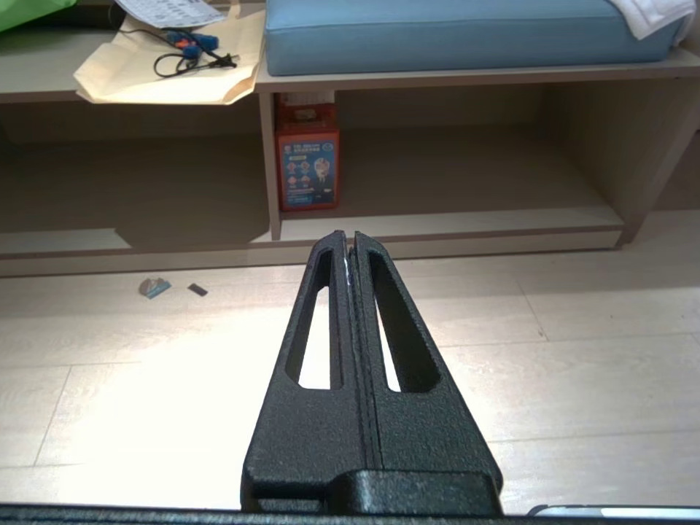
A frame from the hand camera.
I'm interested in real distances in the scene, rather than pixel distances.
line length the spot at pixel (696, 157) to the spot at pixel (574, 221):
661 millimeters.
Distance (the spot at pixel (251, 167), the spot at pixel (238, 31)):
360 millimeters.
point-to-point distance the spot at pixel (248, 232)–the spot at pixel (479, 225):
519 millimeters.
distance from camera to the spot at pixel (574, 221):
1127 millimeters.
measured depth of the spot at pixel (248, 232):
1049 millimeters.
